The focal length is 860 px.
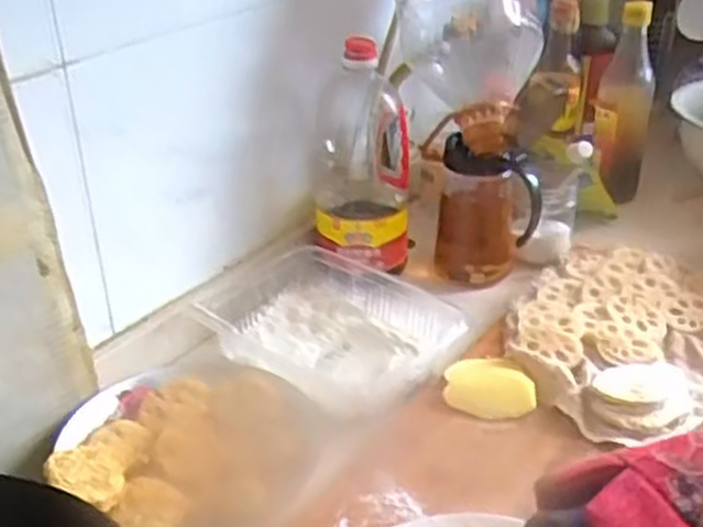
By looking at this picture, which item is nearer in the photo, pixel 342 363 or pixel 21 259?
pixel 21 259

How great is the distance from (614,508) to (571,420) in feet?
1.505

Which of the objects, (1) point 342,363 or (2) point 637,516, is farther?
(1) point 342,363

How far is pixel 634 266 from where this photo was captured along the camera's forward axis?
895 mm

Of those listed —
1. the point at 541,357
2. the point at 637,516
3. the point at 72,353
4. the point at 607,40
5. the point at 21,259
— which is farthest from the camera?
the point at 607,40

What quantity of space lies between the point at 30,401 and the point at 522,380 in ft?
1.328

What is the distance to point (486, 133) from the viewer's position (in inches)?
33.59

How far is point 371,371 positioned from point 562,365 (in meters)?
0.173

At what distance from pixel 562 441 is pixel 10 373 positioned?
1.428 feet

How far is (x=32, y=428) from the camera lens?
65.9 centimetres

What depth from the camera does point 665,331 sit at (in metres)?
0.817

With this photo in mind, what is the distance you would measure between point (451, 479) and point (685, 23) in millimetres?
815

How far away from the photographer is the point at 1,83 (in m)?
0.578

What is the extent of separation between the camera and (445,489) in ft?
2.134

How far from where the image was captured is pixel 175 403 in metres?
0.703

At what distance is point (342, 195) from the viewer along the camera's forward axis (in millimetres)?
932

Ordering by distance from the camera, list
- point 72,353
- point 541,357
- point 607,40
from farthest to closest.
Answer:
1. point 607,40
2. point 541,357
3. point 72,353

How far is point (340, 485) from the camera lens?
64.5cm

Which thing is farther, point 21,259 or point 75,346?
point 75,346

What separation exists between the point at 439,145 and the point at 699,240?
0.366 m

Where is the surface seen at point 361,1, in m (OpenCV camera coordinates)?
(0.011, -0.296, 0.971)

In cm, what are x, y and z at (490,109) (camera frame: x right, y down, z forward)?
(13.5, -15.0, 84.2)

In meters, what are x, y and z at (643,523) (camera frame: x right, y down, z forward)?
(0.089, 0.079, 0.263)
